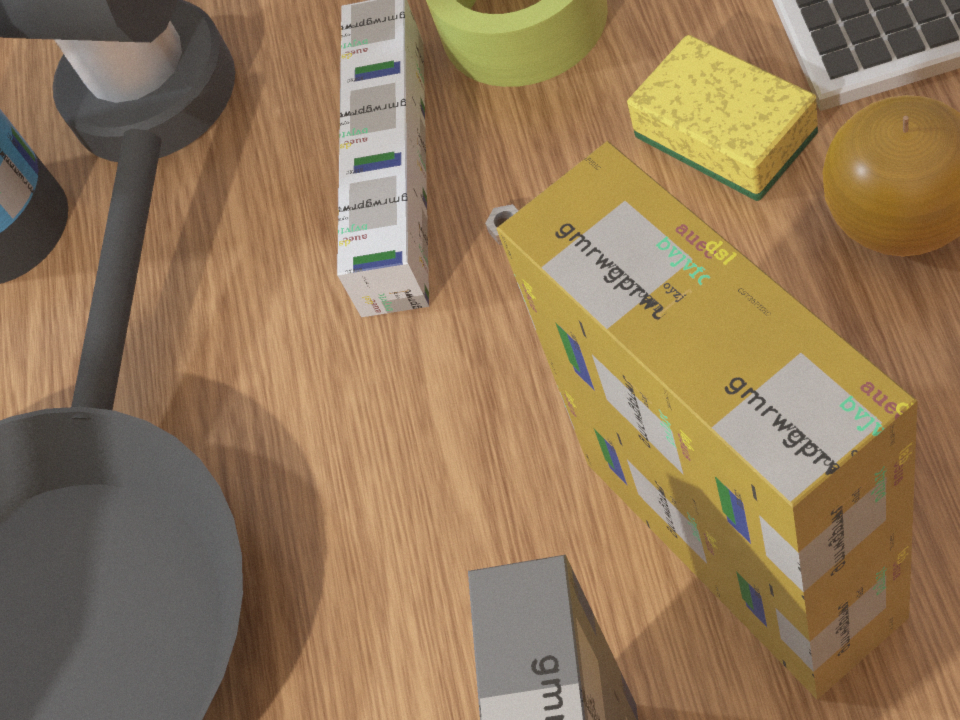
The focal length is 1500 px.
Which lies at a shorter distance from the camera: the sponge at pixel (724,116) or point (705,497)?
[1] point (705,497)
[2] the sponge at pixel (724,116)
1
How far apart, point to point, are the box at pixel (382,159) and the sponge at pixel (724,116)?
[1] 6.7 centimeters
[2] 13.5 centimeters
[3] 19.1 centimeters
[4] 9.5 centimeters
3
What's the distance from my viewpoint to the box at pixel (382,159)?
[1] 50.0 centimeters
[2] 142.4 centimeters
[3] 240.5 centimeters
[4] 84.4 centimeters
4
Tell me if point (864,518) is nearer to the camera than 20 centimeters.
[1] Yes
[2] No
2
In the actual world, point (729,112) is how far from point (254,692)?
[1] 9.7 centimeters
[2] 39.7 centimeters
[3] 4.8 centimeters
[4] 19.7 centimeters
2
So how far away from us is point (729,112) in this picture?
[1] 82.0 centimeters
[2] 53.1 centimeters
1
